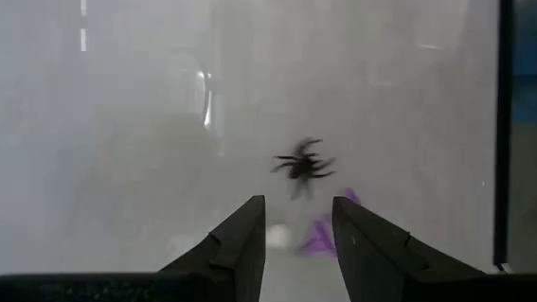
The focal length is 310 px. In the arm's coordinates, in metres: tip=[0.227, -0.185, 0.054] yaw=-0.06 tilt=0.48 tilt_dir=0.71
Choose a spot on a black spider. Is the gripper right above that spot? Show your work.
Black spider: pixel (306, 166)
Where the gripper would land: (254, 190)
Error right in the picture: about 0.030 m
Error up in the picture: about 0.012 m
Picture right, in the arm's axes = (cos(yaw), sin(yaw)) = (cos(-0.06), sin(-0.06)) = (0.998, -0.060)
Picture up, in the arm's axes = (-sin(yaw), cos(yaw)) = (0.060, 0.998)
Move = error right * picture right + error up * picture up = 0.030 * (0.998, -0.060) + 0.012 * (0.060, 0.998) = (0.031, 0.010) m
Goal = tip + move = (0.227, -0.185) + (0.031, 0.010) = (0.258, -0.175) m
Distance to move = sqrt(0.031^2 + 0.010^2) = 0.033 m
Lined up (within 0.02 m)? 0.033 >= 0.02, so no
